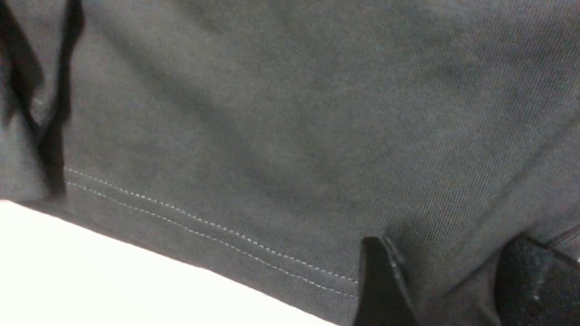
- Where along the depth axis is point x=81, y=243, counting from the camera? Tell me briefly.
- It's about 0.194 m away.
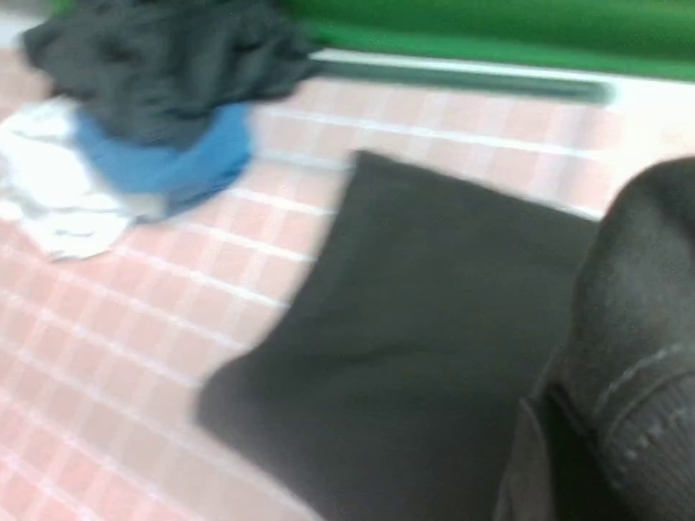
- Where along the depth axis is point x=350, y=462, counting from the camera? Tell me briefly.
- It's about 0.398 m away.
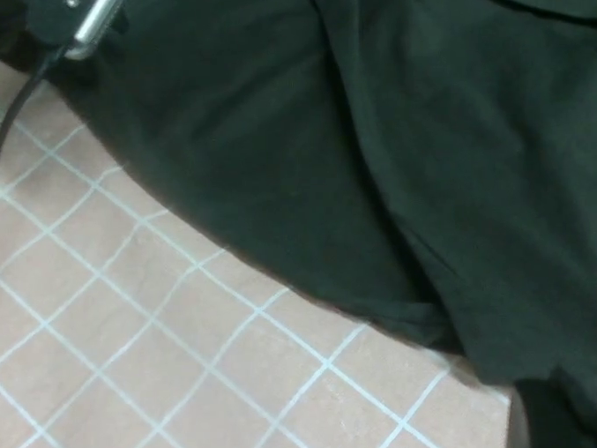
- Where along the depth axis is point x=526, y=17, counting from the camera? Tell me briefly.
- It's about 0.525 m away.
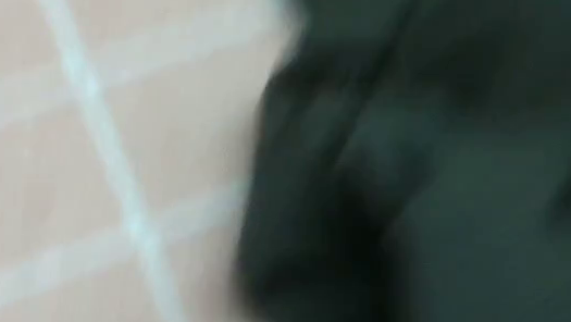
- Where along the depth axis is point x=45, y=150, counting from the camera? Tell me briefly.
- It's about 0.208 m away.
